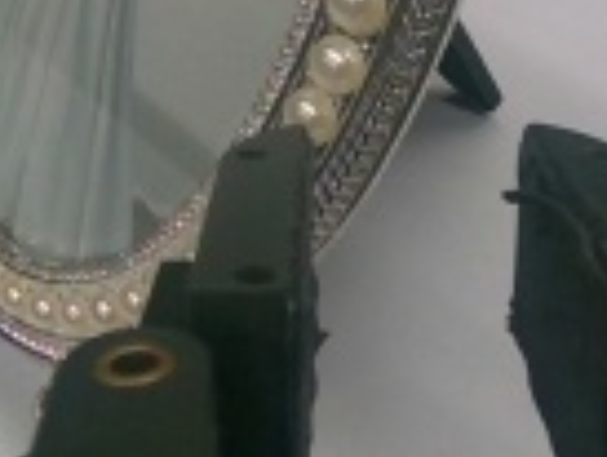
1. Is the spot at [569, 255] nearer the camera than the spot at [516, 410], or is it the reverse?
The spot at [569, 255]
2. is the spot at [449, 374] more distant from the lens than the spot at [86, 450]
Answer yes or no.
Yes
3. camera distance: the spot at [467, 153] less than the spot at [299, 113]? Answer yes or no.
No
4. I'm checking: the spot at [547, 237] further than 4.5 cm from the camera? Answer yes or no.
Yes
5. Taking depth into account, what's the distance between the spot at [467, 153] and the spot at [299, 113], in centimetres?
Around 12.8 cm
